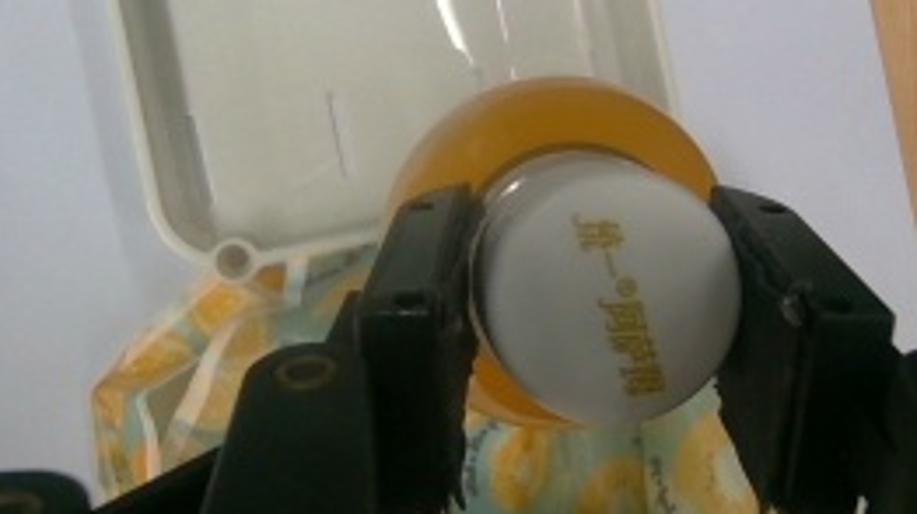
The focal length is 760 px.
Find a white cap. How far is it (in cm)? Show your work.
Location: (603, 260)
Opposite edges: (477, 290), (736, 290)
Size in pixels = 736 - 477 = 259 px
Actual size ≈ 3.1 cm
Depth = focal length · actual size / size in pixels = 760 · 3.1 / 259 = 9.1 cm
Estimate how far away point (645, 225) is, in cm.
9.1
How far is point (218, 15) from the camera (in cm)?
29.9
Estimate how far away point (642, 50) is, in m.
0.328
